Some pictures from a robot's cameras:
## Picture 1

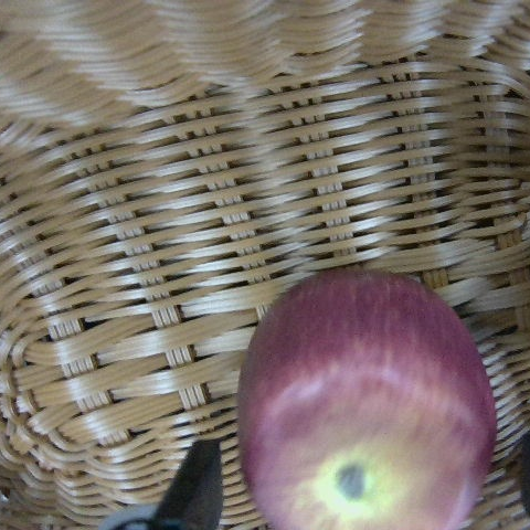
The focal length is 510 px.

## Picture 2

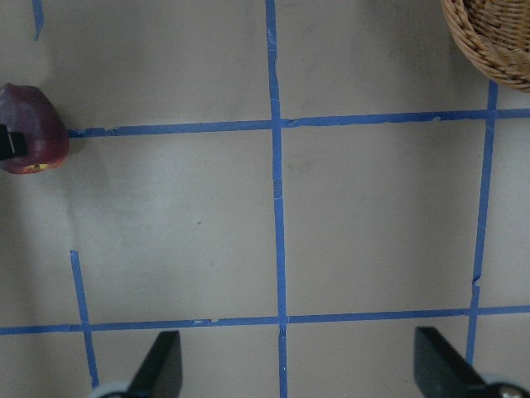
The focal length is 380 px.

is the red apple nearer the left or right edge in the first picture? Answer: right
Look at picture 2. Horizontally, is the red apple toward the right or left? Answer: left
